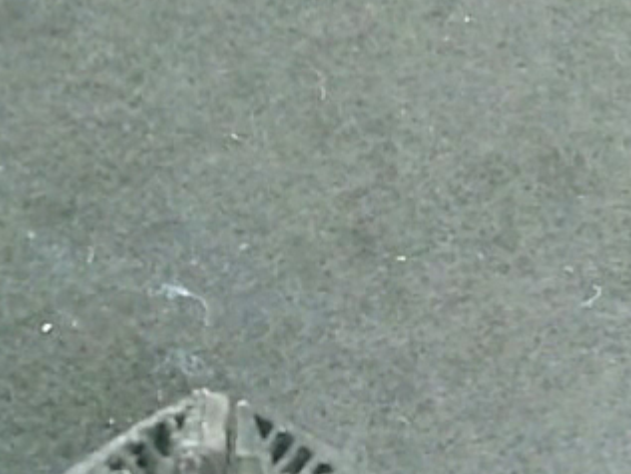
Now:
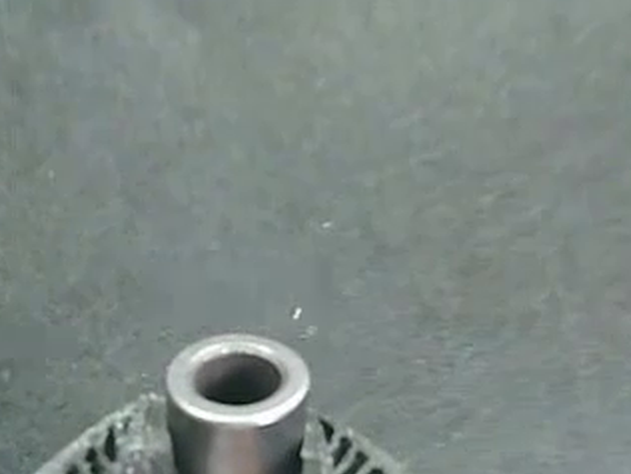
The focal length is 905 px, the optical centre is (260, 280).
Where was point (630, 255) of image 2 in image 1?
out of view
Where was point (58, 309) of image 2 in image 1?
[461, 188]
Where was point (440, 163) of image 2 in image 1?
out of view
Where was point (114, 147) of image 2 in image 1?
out of view
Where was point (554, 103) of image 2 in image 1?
out of view
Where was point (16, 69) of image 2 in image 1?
out of view
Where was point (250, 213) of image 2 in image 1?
out of view
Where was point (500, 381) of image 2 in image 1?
out of view
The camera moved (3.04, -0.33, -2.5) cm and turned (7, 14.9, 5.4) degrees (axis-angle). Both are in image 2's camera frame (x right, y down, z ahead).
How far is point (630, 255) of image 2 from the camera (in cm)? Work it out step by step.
Match in image 1: out of view, so can't triangulate
Depth ≈ 19.8 cm
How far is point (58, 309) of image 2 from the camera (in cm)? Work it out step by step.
Match in image 1: (461, 188)
Lens distortion: small
Without the rotation = (461, 188) rotated by (-7, -14.9, -5.4) degrees = (218, 293)
Disparity in x = 218 − 58 = 160 px
Pixels from centre = 218 − 260 = -42 px
Depth = (focal length × move right − pixels from centre × move ahead) ÷ disparity = (905 × 3.04 − (-42) × (-2.5)) ÷ 160 = (2751.2 − 105) ÷ 160 = 2646.2 ÷ 160 = 16.5 cm
